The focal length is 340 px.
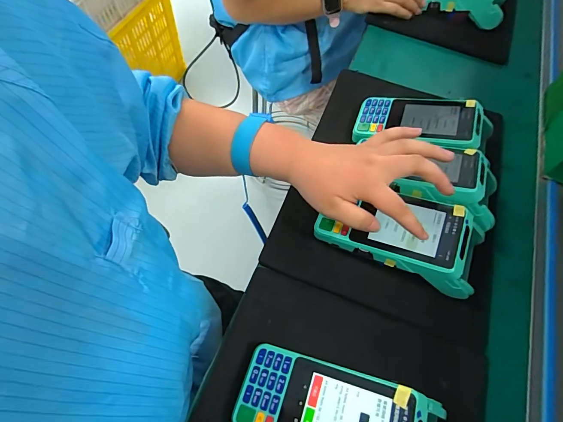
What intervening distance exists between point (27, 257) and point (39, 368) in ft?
0.161

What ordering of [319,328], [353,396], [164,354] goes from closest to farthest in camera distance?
[164,354] → [353,396] → [319,328]

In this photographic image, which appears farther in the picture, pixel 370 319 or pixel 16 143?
pixel 370 319

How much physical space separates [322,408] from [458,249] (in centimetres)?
18.9

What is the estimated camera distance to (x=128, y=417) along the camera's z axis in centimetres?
18.2

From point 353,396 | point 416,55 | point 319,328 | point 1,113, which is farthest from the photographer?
point 416,55

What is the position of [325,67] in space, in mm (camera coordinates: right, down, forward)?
(102, -333, 780)

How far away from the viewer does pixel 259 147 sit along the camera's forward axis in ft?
1.139

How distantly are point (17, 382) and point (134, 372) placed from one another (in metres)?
0.058

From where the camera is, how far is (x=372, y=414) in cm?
26.4

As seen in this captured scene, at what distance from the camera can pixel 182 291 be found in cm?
23.7

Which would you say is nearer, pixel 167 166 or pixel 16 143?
pixel 16 143

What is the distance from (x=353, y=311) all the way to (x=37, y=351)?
279 millimetres

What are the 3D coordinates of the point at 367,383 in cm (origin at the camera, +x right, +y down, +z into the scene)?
(7.0, 14.2, 27.7)

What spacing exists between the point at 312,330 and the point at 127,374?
0.197 meters

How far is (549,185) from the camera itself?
1.480 feet

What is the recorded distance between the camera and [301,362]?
29.7 cm

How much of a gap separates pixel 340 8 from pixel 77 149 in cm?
59.4

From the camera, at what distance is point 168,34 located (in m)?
1.405

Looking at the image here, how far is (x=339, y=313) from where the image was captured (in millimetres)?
351

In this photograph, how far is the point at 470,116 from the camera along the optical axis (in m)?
0.407

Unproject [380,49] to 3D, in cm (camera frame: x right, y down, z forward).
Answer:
(18.1, -29.5, 61.3)

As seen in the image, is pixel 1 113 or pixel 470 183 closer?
pixel 1 113
